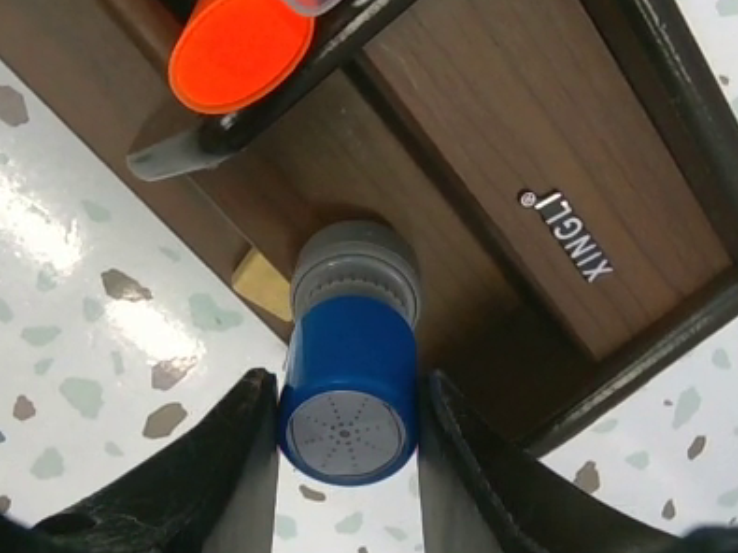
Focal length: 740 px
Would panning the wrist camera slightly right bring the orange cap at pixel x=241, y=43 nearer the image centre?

no

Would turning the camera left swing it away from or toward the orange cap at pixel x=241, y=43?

toward

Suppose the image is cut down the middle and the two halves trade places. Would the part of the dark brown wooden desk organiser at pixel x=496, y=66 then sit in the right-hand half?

no

